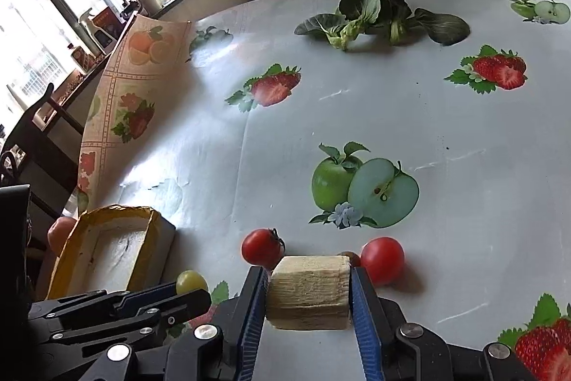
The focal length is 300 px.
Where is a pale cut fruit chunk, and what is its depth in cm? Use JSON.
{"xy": [307, 296], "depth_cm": 11.4}
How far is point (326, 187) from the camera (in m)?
0.258
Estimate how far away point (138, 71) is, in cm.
43.5
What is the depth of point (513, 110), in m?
0.217
